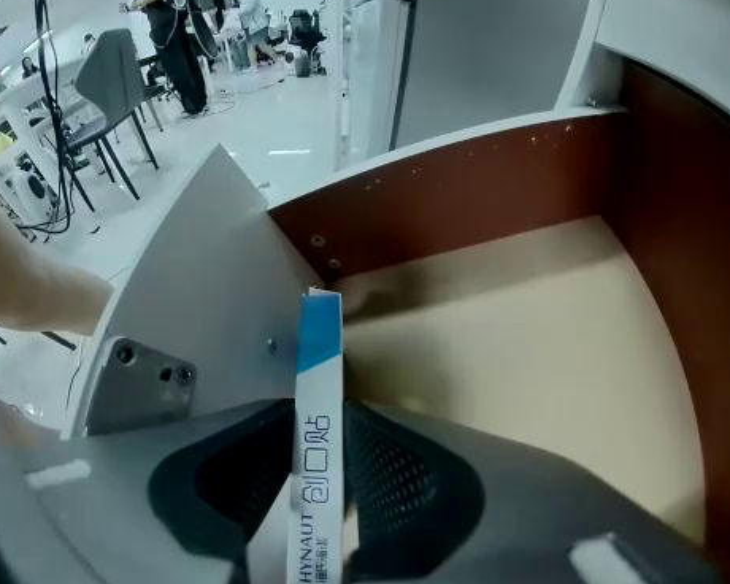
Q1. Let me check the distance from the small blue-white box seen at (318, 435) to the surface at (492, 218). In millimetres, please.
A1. about 194 mm

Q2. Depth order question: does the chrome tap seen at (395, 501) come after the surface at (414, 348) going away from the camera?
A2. I don't see the chrome tap anywhere in the frame.

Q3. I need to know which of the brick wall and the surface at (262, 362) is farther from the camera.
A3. I can't see the brick wall here.

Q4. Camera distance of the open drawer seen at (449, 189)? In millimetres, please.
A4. about 160 mm

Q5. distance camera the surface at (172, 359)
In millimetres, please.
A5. about 69 mm

